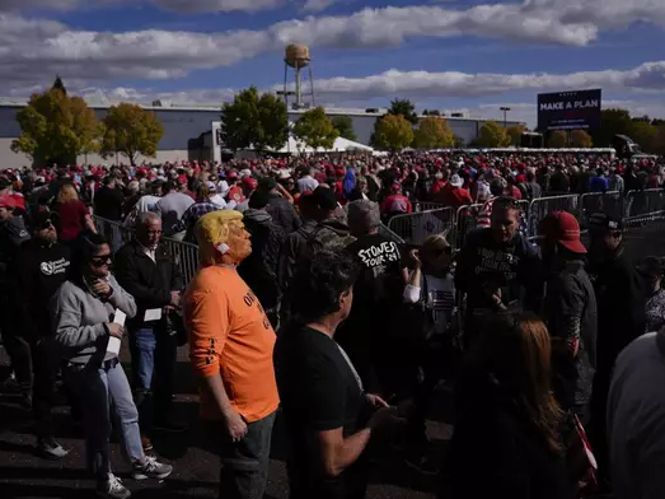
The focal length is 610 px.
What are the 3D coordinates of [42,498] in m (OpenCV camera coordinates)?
(-2.08, 1.79, 4.47)

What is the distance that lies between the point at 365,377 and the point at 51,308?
91.7 inches

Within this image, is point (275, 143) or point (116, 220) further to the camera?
point (275, 143)

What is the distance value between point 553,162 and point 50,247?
86.2 feet

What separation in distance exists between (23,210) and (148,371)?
217 inches

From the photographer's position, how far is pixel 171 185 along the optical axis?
12282 millimetres

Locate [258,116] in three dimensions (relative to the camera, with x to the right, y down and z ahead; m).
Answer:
(-9.26, -16.73, 77.34)

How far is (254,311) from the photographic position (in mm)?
3298

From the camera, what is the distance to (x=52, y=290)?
5204mm

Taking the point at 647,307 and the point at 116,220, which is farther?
the point at 116,220

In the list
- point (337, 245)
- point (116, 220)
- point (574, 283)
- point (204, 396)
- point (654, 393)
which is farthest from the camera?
point (116, 220)

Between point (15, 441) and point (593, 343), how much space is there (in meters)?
4.86

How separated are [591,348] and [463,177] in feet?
53.7

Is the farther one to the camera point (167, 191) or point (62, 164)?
point (62, 164)

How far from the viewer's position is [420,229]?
11.0 meters

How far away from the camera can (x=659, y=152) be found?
61.9 metres

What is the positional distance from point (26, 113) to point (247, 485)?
252 ft

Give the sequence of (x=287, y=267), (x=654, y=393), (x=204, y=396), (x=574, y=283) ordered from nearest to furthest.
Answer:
(x=654, y=393)
(x=204, y=396)
(x=574, y=283)
(x=287, y=267)

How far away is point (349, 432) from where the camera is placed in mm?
2415

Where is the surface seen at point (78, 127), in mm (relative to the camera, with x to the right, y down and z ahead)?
(-29460, -14087, 71931)

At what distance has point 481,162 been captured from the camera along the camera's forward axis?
1075 inches

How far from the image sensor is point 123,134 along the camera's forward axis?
77891mm

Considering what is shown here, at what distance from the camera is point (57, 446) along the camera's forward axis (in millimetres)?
5187
